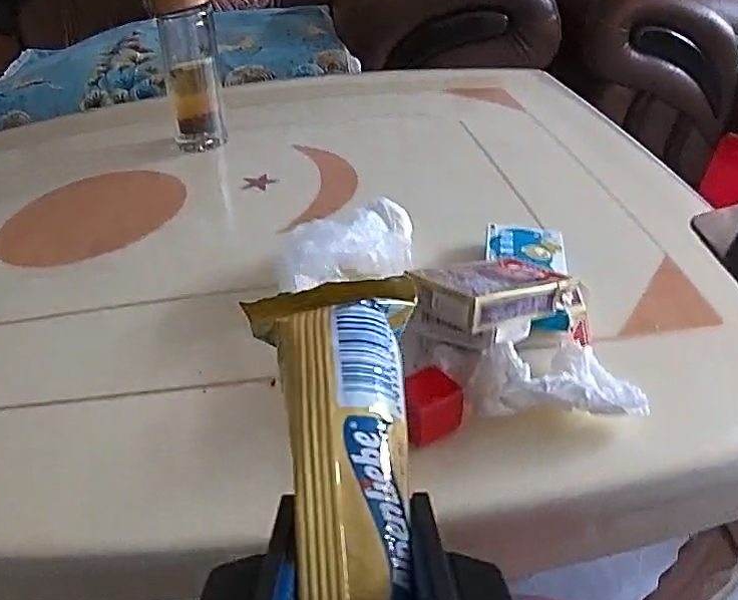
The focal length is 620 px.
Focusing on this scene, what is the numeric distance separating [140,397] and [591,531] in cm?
28.6

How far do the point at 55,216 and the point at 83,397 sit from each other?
296 mm

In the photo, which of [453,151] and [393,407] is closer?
[393,407]

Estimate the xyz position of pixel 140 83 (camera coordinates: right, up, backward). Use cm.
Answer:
(-48.5, 47.6, -121.4)

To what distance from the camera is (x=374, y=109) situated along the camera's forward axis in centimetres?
77.5

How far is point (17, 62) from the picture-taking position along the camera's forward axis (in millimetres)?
1428

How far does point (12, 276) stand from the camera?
1.612ft

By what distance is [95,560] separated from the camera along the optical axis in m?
0.28

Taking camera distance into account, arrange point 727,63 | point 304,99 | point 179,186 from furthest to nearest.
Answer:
point 727,63 > point 304,99 > point 179,186

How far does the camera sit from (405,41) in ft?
4.14

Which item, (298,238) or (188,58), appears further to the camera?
(188,58)

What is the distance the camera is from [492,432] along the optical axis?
340mm

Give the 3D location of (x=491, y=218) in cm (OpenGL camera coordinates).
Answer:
(10.9, 7.4, -53.9)

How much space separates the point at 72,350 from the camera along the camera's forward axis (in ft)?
1.33

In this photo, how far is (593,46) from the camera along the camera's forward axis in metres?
1.32

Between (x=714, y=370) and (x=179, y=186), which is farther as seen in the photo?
(x=179, y=186)

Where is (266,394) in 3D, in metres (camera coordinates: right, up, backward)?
(-0.062, -0.057, -0.368)

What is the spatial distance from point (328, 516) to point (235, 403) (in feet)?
0.91

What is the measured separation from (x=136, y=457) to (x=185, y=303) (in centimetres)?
14.6

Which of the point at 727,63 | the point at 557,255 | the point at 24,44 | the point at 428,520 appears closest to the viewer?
the point at 428,520

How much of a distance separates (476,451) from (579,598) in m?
0.51

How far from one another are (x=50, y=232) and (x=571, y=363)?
1.604ft

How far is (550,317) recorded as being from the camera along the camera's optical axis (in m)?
0.34
